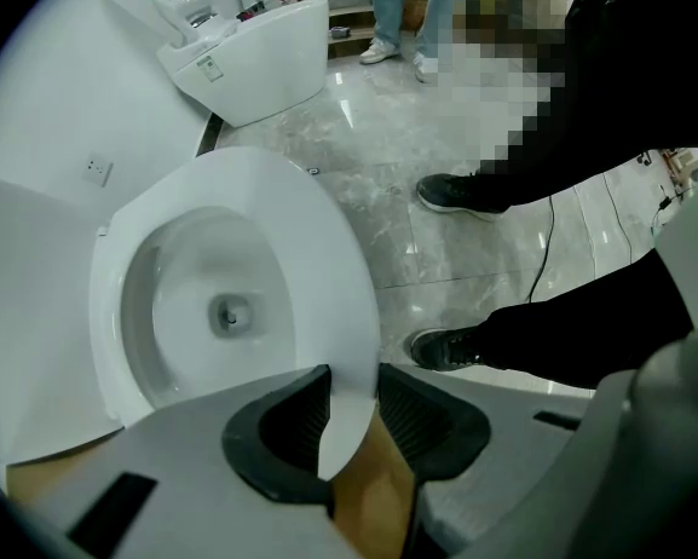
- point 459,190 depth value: 40.7 centimeters
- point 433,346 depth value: 41.0 centimeters
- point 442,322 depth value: 46.3 centimeters
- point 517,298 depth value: 43.5 centimeters
